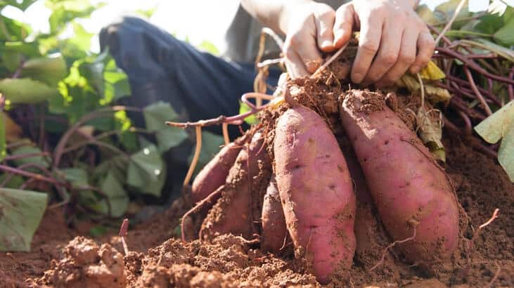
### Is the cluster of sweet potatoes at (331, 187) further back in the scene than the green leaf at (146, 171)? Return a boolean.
False

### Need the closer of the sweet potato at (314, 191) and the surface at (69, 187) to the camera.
The sweet potato at (314, 191).

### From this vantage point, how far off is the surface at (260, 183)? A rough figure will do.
About 88 centimetres.

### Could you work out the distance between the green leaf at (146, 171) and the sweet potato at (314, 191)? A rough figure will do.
About 50 centimetres.

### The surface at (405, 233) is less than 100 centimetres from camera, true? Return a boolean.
True

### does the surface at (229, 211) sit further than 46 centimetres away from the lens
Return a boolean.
True

